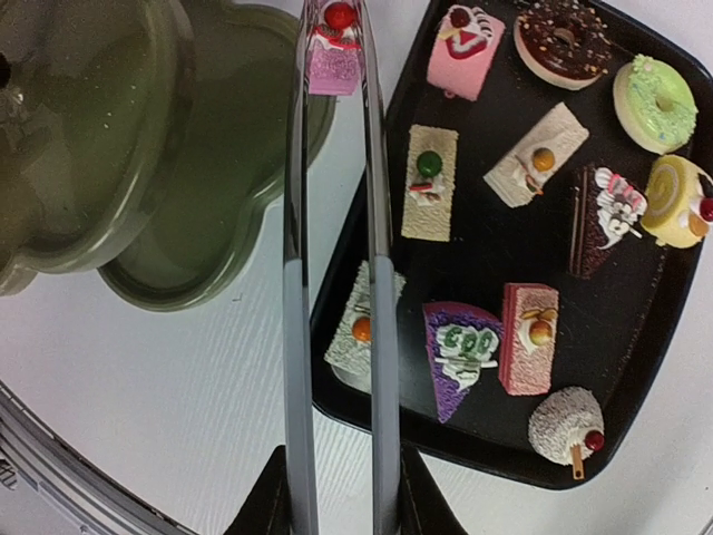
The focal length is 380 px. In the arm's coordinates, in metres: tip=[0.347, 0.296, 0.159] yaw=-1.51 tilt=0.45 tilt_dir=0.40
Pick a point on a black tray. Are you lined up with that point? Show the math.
Black tray: pixel (622, 314)
Where the gripper would land: (384, 337)
Offset right in the picture ~ 0.173 m
Offset up in the picture ~ 0.012 m
Picture right, in the arm's axes = (cos(yaw), sin(yaw)) = (cos(-1.51), sin(-1.51)) = (0.061, -0.998)
Picture up, in the arm's axes = (-sin(yaw), cos(yaw)) = (0.998, 0.061)
Move = offset right * picture right + offset up * picture up = 0.173 * (0.061, -0.998) + 0.012 * (0.998, 0.061) = (0.023, -0.172) m
New position = tip + move = (0.347, 0.296) + (0.023, -0.172) = (0.370, 0.124) m
Length of the move = sqrt(0.023**2 + (-0.172)**2) = 0.174 m
Lined up (within 0.02 m)? 0.174 >= 0.02, so no
